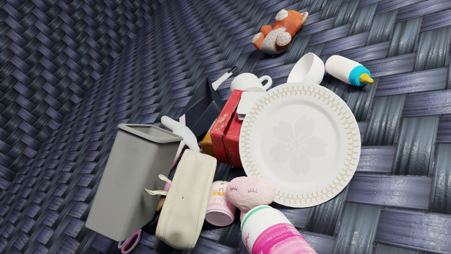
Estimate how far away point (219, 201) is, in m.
0.673
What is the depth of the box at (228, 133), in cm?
78.6
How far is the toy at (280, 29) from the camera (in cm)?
105.3
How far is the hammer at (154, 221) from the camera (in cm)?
88.0
